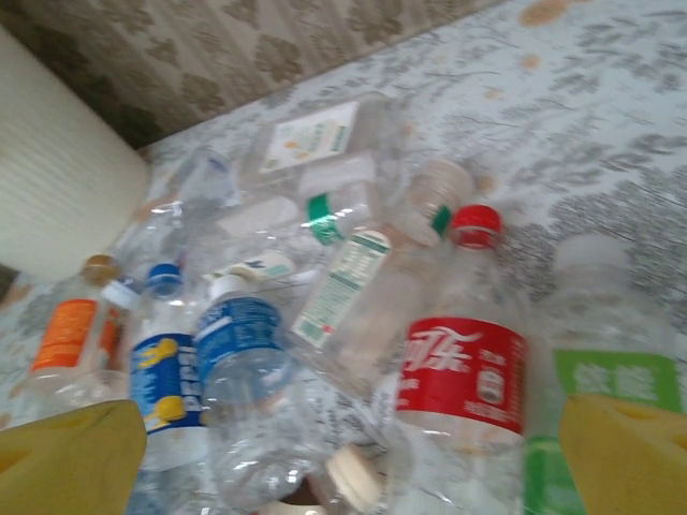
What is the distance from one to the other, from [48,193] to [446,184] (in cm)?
44.8

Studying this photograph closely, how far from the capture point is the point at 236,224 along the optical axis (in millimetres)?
343

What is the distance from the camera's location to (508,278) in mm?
263

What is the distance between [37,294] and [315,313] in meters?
0.53

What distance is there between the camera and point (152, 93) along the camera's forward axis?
0.63m

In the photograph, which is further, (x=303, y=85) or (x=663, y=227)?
(x=303, y=85)

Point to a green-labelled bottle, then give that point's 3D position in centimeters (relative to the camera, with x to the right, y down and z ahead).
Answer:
(617, 382), at (10.4, 4.8, 15.9)

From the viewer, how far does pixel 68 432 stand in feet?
0.24

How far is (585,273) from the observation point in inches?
7.82

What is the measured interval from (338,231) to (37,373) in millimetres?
286

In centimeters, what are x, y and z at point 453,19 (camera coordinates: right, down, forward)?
(12.0, -26.5, 46.5)

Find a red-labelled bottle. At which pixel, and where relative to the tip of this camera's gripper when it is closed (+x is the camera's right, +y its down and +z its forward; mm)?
(462,376), offset (50, 17, 91)

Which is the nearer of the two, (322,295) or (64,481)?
(64,481)

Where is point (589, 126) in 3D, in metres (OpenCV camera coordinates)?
(0.171, -0.092, 0.292)

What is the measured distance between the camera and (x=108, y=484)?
0.08 meters

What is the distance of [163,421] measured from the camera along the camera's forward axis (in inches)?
10.39

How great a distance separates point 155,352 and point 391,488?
0.19 meters

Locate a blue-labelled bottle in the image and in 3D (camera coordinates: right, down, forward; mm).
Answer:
(242,342), at (-65, 53, 261)

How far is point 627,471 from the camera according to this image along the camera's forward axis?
0.240 feet
